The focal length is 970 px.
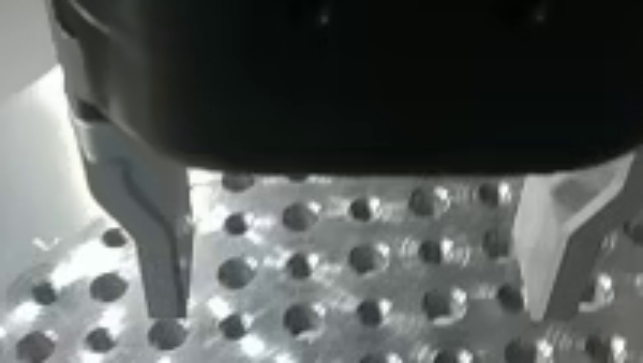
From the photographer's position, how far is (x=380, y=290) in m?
0.202

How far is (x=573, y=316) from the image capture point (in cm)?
19.0

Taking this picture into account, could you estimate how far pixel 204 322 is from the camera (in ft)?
0.662

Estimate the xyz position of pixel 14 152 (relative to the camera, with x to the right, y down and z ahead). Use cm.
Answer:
(-7.8, -0.7, 24.6)

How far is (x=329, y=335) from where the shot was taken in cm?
19.5

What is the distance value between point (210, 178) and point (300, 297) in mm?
43

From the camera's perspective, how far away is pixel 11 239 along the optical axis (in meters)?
0.225

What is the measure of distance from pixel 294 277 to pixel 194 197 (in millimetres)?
35

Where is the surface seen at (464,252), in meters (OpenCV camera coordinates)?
(0.030, 0.015, 0.206)

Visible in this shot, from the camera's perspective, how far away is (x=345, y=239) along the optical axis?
0.698 feet

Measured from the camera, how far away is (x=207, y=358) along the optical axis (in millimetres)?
195

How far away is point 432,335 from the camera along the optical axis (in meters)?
0.193

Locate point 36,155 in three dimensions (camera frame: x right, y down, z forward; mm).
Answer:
(-72, -6, 245)

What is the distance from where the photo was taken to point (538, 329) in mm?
190

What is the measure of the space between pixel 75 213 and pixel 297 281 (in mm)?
59
